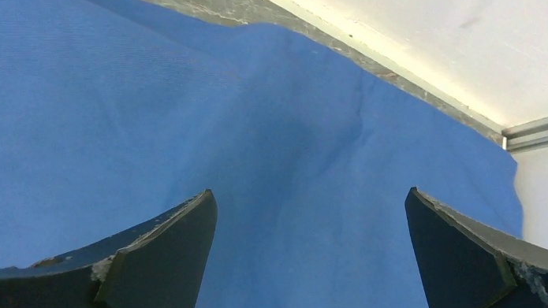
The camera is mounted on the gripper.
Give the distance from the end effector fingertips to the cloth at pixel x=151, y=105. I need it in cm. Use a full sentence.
From the end effector fingertips to the cloth it is 16.6 cm.
